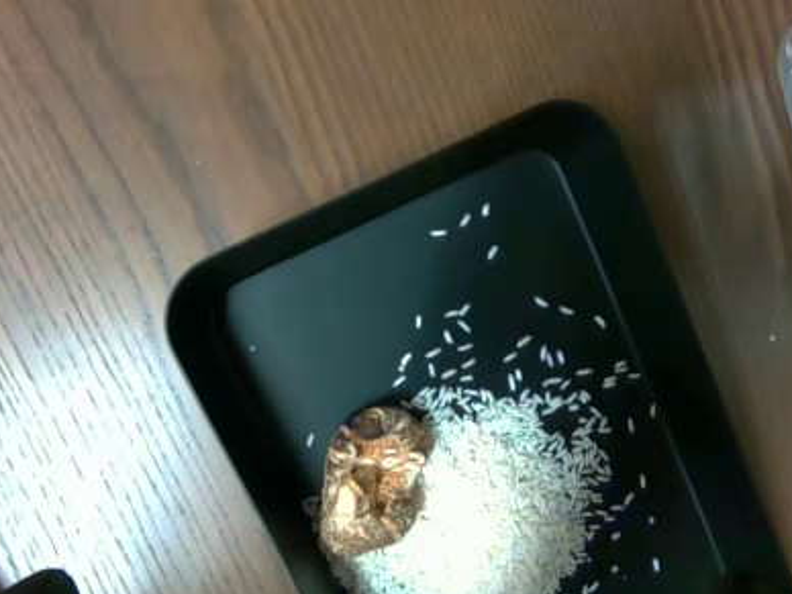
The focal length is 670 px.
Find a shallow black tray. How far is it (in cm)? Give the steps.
Position in the image: (294, 307)
Edges: (291, 570), (710, 376)
Size in pixels = √((710 - 291)² + (570 - 376)²) = 462 px
True size ≈ 19.5 cm
Distance from the camera = focal length × true size / size in pixels = 670 × 19.5 / 462 = 28.3 cm
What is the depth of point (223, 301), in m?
0.28
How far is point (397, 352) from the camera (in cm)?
28.9
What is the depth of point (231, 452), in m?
0.26
